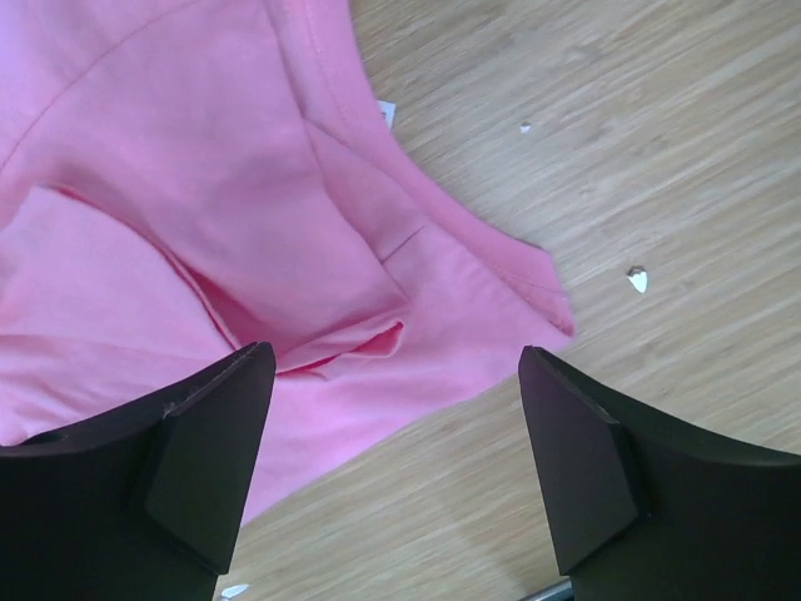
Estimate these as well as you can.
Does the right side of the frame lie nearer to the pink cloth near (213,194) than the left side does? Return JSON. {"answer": "no"}
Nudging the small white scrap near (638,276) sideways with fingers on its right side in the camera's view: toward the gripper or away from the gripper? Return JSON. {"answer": "toward the gripper"}
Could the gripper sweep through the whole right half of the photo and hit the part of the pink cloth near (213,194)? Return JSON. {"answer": "no"}
